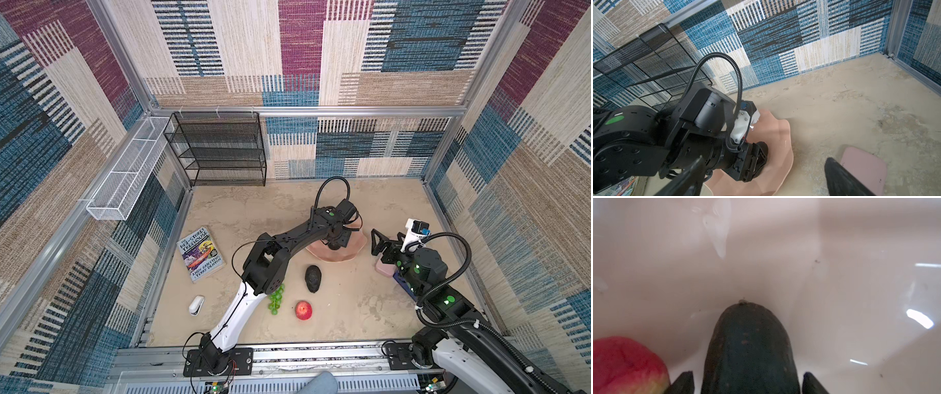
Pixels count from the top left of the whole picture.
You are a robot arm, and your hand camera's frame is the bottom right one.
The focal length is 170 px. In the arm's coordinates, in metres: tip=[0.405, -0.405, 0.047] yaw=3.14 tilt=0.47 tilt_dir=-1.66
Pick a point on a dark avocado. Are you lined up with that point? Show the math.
Dark avocado: pixel (749, 362)
Going straight down, the gripper lands at: (745, 384)
Gap right in the image ~ 0.001 m
Gap up in the image ~ 0.020 m
Image right, in the arm's axes = (cos(yaw), sin(yaw)) = (cos(3.14), sin(3.14)) = (-1.000, 0.002)
Image up, in the arm's axes = (-sin(yaw), cos(yaw)) = (-0.002, -1.000)
Move = gap right * image right + gap up * image up = 0.001 * (-1.000, 0.002) + 0.020 * (-0.002, -1.000) = (-0.001, -0.020) m
Target = tip + move = (0.405, -0.405) + (-0.001, -0.020) = (0.404, -0.425) m
Length of the move = sqrt((-0.001)**2 + (-0.020)**2) = 0.02002 m
Lined up (within 0.02 m)? 0.02002 >= 0.02, so no
